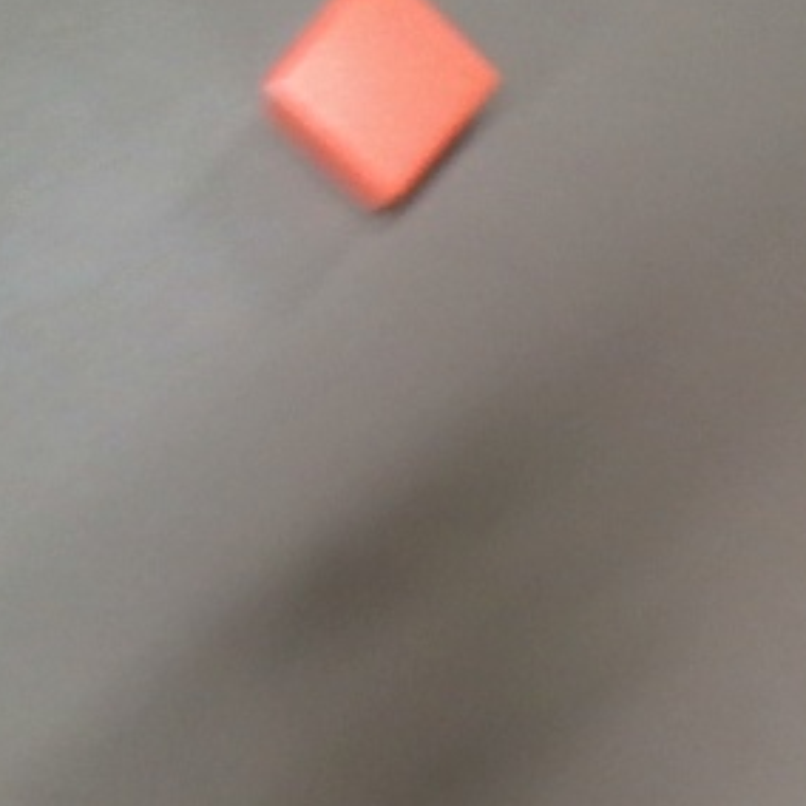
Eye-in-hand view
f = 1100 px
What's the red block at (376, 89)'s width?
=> Approximately 52 mm
